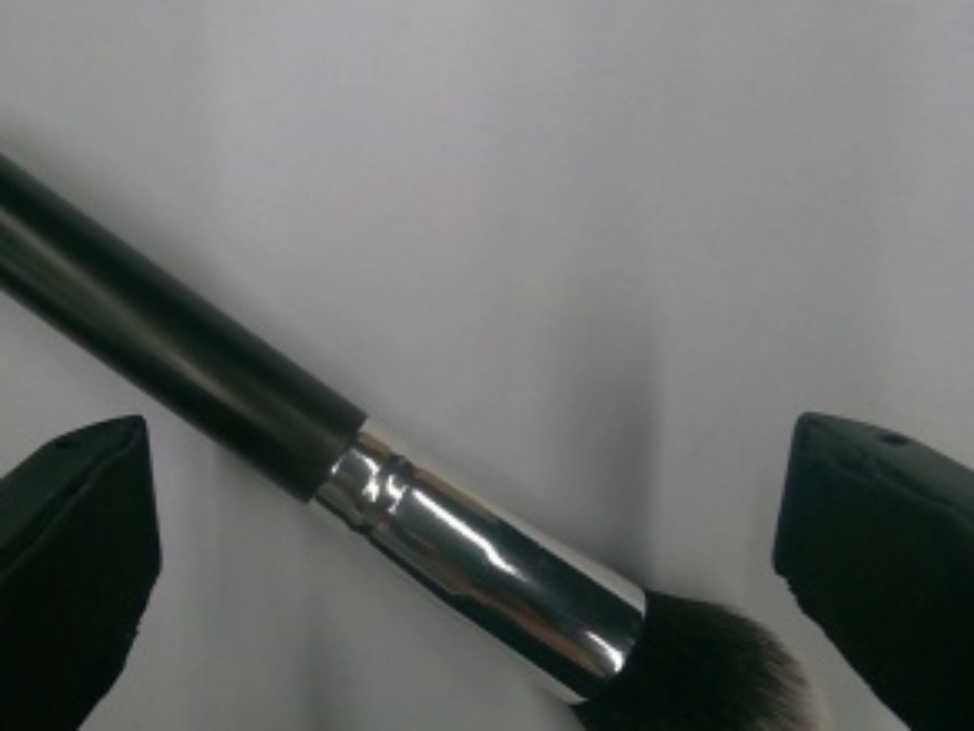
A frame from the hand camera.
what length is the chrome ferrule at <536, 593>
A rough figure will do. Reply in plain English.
I'd put the chrome ferrule at <536, 593> at 5 cm.
